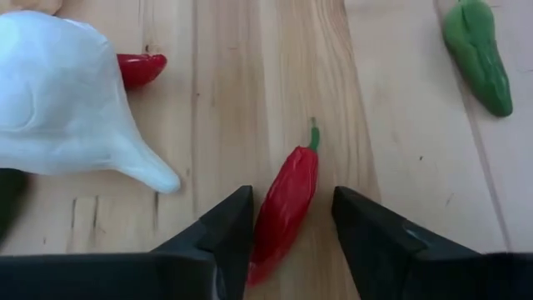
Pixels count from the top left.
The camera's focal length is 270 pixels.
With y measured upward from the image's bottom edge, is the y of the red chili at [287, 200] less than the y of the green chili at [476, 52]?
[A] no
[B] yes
[B]

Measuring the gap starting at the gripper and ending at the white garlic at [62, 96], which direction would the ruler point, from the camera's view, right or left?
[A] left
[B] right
[A]

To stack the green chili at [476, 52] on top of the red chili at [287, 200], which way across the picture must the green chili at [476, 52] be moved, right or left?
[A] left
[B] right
[A]

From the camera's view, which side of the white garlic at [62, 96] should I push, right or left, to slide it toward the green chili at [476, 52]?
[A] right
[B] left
[B]

